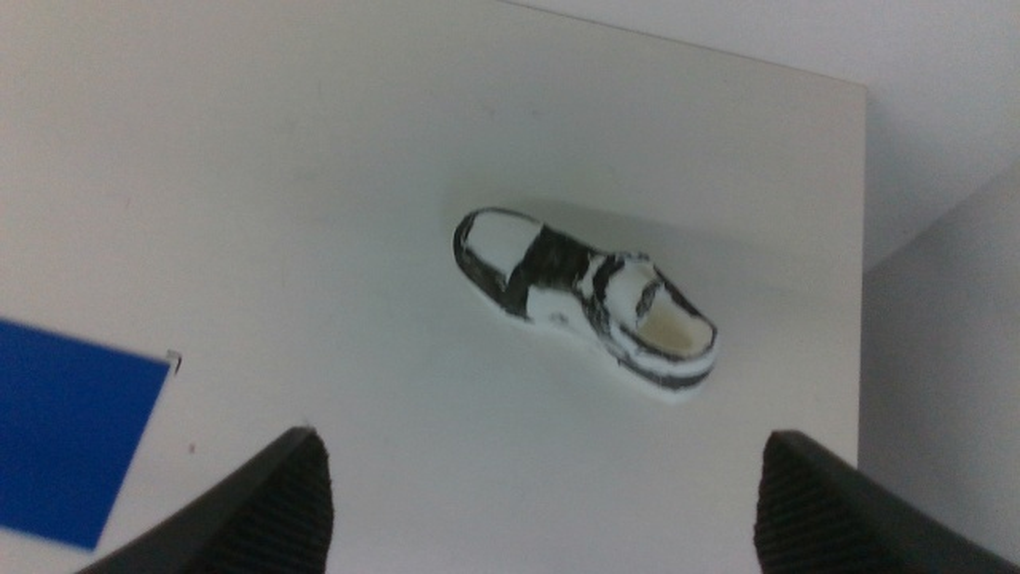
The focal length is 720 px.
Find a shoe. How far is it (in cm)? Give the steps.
Location: (585, 298)
Endpoints: (457, 225), (715, 354)
Apparent span = √((715 - 457)² + (354 - 225)²) = 288 px
Real span ≈ 16.6 cm
Depth = focal length × real span / apparent span = 720 × 16.6 / 288 = 41.5 cm
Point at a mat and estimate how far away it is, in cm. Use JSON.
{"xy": [66, 431], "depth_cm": 38.8}
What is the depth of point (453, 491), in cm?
39.3
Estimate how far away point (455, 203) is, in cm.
46.4
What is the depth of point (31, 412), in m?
0.391
